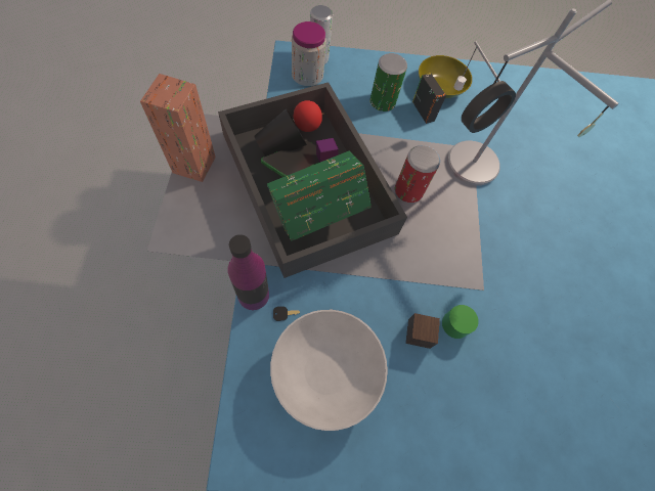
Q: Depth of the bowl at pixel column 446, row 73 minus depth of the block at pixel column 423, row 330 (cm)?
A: around 33.5 cm
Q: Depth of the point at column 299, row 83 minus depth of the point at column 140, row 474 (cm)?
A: around -15.4 cm
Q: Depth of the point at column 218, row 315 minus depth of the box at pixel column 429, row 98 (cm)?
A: around 42.7 cm
